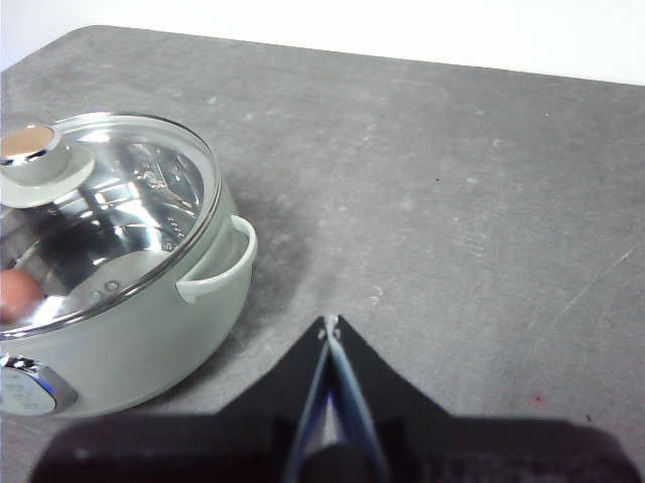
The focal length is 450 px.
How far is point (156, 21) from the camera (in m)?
0.885
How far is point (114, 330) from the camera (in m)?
0.295
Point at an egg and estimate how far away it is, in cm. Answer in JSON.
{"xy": [15, 294], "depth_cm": 36.4}
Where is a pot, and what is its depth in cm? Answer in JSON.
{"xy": [130, 302], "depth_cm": 28.9}
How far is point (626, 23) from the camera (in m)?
0.604
